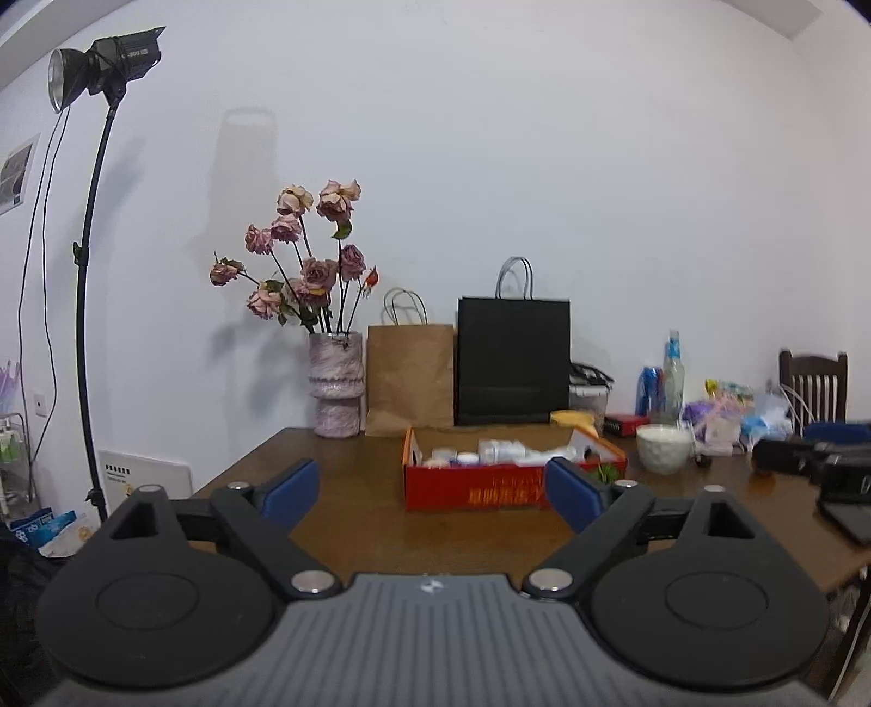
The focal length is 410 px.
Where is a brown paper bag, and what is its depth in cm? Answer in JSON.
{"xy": [409, 359], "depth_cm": 95.3}
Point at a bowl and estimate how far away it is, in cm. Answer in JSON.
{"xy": [663, 445], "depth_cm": 63.6}
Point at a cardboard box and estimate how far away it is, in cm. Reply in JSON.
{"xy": [503, 484], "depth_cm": 53.7}
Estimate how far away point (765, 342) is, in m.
1.00
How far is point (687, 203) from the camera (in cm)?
97.2
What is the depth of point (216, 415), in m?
1.03
